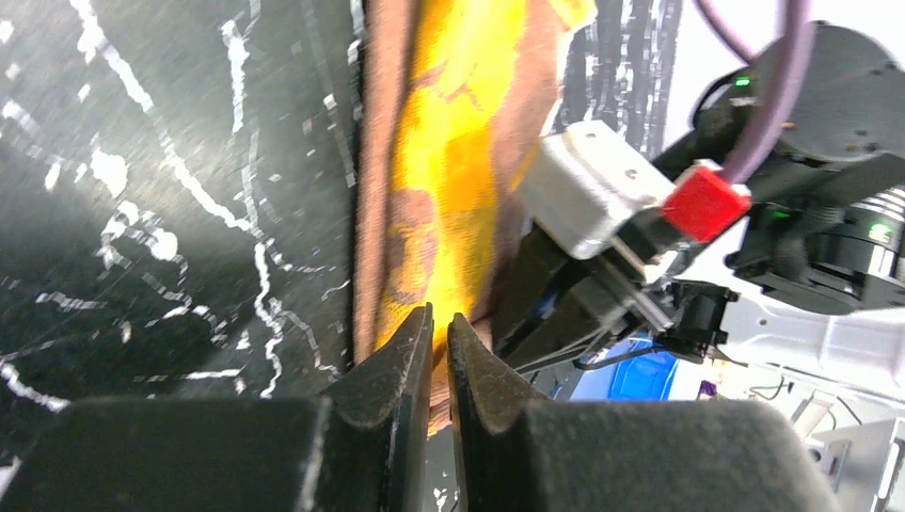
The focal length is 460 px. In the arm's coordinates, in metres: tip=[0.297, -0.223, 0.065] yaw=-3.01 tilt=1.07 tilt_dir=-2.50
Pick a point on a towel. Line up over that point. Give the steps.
Towel: pixel (466, 56)
Where the gripper would land: (330, 281)
Error right in the picture: about 0.066 m
Error up in the picture: about 0.076 m
Picture right, in the arm's axes = (cos(yaw), sin(yaw)) = (cos(-3.01), sin(-3.01)) = (-0.991, -0.131)
Picture up, in the arm's axes = (-sin(yaw), cos(yaw)) = (0.131, -0.991)
Move = error right * picture right + error up * picture up = 0.066 * (-0.991, -0.131) + 0.076 * (0.131, -0.991) = (-0.055, -0.084) m
New position = tip + move = (0.297, -0.223) + (-0.055, -0.084) = (0.242, -0.307) m
Length of the move = sqrt((-0.055)^2 + (-0.084)^2) = 0.100 m
Already lined up (within 0.02 m)? 0.100 >= 0.02, so no
